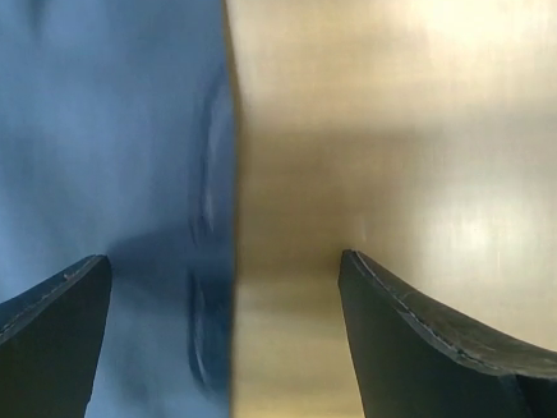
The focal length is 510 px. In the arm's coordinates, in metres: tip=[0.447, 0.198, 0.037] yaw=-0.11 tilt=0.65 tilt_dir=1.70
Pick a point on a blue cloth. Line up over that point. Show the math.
Blue cloth: pixel (32, 118)
Going straight down, the gripper lands at: (226, 259)
Offset right in the picture ≈ -0.054 m
Offset up in the picture ≈ 0.043 m
Picture right, in the arm's axes = (cos(yaw), sin(yaw)) = (cos(-0.11), sin(-0.11)) = (0.994, -0.110)
Picture up, in the arm's axes = (-sin(yaw), cos(yaw)) = (0.110, 0.994)
Move = offset right × picture right + offset up × picture up = -0.054 × (0.994, -0.110) + 0.043 × (0.110, 0.994) = (-0.049, 0.049) m
Goal = tip + move = (0.447, 0.198) + (-0.049, 0.049) = (0.398, 0.247) m
Distance to move = √((-0.049)² + 0.049²) = 0.069 m
Already lined up (within 0.02 m)? 0.069 ≥ 0.02, so no
